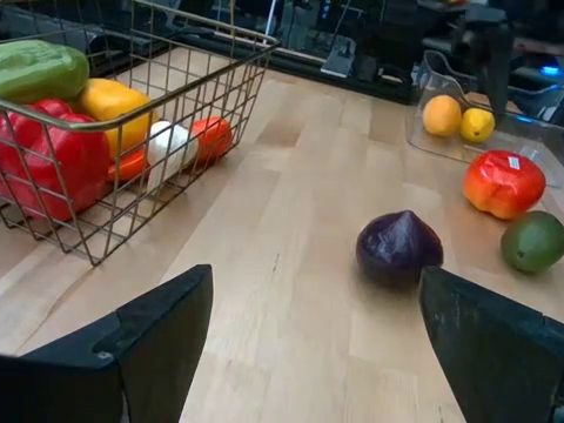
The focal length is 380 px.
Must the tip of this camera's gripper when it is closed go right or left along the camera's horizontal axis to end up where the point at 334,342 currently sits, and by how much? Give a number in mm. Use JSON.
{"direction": "right", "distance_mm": 27}

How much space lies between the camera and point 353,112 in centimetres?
64.7

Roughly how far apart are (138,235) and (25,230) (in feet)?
0.278

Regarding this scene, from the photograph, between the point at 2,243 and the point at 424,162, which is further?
the point at 424,162

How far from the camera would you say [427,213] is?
1.416 feet

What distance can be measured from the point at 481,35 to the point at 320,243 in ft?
0.843

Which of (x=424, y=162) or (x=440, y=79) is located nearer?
(x=424, y=162)

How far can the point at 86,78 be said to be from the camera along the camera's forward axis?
13.11 inches

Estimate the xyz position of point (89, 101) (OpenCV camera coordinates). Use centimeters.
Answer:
(-17.6, -10.0, 34.9)

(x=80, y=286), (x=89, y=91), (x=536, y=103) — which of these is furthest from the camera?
(x=536, y=103)

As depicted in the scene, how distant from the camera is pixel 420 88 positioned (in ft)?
2.136

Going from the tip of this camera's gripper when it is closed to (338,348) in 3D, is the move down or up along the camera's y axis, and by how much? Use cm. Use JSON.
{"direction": "down", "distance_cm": 7.7}

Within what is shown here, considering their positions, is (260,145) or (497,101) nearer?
(497,101)

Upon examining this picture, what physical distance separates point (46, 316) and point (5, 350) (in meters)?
0.029

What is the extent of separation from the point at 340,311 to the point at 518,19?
0.337 meters

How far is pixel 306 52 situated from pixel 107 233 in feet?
2.197

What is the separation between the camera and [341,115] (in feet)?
2.053

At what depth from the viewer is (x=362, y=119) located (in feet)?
2.065

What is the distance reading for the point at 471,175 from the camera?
44.7 centimetres

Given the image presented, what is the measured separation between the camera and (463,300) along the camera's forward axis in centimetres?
8.3

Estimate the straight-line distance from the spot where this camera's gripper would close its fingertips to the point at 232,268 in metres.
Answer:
0.209

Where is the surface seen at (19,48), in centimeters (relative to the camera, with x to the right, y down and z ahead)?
(-20.3, -12.6, 29.4)

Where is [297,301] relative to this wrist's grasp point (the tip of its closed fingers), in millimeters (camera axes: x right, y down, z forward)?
(1, 50, 187)

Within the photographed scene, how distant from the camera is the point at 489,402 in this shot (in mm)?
75

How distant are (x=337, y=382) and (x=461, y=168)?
0.413m

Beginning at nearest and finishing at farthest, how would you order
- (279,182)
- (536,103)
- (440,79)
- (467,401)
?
1. (467,401)
2. (279,182)
3. (440,79)
4. (536,103)

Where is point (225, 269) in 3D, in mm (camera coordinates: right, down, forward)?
(-46, 47, 308)
